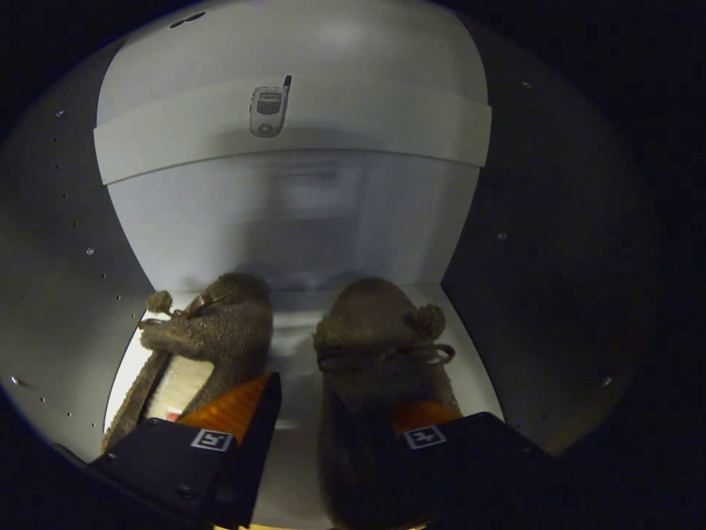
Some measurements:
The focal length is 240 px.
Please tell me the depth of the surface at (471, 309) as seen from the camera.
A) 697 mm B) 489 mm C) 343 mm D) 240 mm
D)

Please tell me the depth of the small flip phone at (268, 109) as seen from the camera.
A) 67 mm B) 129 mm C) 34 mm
B)

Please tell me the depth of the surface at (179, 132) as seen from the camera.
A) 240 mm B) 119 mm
B)

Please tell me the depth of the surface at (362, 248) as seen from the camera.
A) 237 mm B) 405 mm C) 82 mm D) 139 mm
A)

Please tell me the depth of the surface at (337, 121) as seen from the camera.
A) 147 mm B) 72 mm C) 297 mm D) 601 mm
A)

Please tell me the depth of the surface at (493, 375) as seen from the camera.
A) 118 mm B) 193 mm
B)

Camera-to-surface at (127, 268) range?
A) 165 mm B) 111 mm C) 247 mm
A)

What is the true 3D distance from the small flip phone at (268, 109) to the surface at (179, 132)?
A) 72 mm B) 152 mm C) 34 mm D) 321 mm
A)

